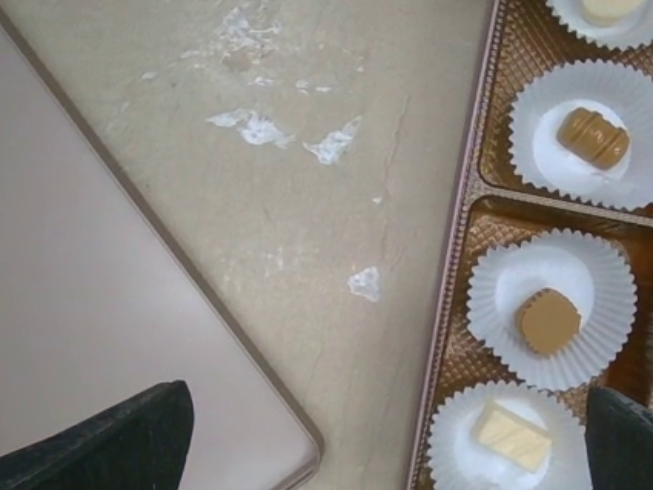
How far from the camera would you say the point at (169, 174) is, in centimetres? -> ~34.4 cm
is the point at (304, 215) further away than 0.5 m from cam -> no
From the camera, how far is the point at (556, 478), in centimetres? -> ~29.9 cm
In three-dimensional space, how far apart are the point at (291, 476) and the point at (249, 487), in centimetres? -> ~2.2 cm
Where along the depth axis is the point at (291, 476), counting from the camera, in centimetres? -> ~33.2 cm
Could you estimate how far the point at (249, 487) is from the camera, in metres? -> ~0.335 m
